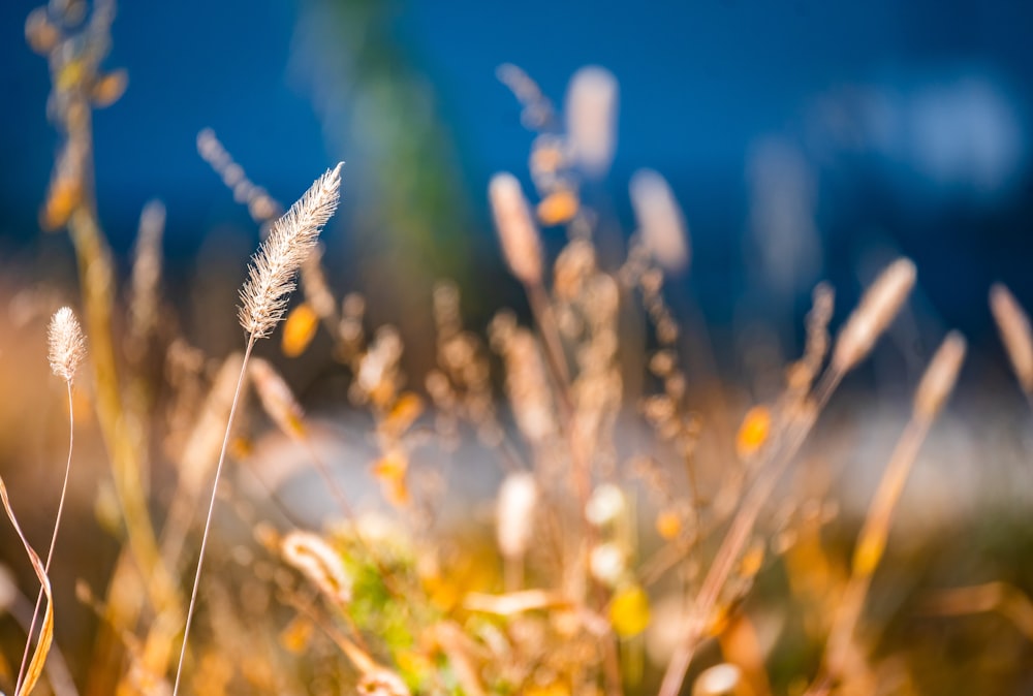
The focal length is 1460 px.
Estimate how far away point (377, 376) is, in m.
0.598
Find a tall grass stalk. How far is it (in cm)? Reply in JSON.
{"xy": [887, 500], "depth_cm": 64.3}
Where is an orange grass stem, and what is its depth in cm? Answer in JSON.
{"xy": [743, 532], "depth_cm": 58.1}
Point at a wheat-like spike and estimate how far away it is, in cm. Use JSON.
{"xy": [285, 255], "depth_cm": 46.7}
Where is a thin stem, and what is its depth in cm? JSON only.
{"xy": [210, 513], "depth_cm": 45.9}
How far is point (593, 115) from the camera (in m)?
0.665
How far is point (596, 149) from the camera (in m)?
0.659
